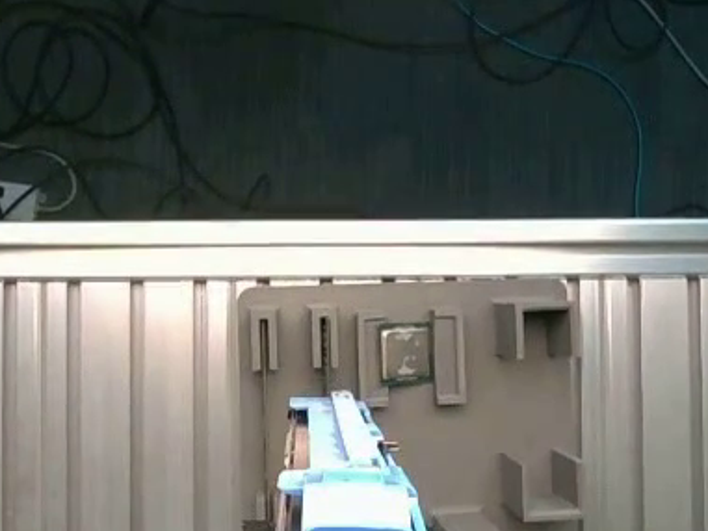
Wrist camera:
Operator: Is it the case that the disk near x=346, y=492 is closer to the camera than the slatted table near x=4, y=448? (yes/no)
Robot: Yes
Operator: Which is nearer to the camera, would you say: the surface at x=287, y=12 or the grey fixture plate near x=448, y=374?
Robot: The grey fixture plate near x=448, y=374 is in front.
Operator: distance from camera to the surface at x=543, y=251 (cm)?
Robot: Roughly 48.1 cm.
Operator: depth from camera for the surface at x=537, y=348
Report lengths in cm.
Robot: Depth: 46.8 cm.
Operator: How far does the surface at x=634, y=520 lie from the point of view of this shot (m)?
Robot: 0.479 m or so.
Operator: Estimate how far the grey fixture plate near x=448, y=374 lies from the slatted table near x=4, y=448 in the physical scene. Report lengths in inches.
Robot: That's roughly 11.0 in.
